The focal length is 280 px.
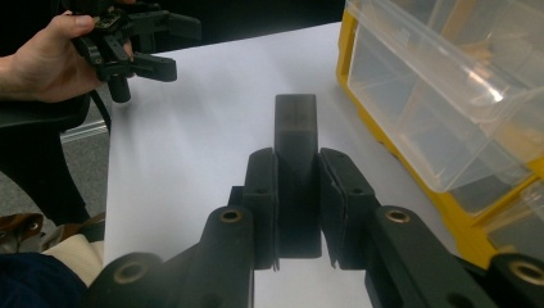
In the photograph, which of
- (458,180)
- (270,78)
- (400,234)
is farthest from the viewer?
(270,78)

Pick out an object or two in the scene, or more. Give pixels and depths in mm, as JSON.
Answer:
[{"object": "small black rectangular block", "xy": [295, 135], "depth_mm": 109}]

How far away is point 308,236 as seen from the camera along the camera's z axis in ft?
0.32

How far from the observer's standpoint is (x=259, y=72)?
0.44m

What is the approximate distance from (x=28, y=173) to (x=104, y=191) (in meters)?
0.72

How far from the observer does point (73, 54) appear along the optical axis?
1.026ft

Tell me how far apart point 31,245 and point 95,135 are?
90.6 centimetres

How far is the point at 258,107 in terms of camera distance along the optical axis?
15.40 inches

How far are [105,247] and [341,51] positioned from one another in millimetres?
357

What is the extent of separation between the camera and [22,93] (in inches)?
12.30

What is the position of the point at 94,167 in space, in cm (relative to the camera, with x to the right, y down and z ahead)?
(-72.4, 5.6, 113.3)

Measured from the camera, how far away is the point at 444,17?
20.3 cm

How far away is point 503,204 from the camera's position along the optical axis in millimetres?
214

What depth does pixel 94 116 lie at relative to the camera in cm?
132.2

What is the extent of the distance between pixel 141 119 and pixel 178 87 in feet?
0.26

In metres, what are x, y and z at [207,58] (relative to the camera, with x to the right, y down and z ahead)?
(-0.108, -0.160, 0.468)

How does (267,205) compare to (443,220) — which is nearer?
(267,205)

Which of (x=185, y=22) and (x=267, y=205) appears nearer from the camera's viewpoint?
(x=267, y=205)
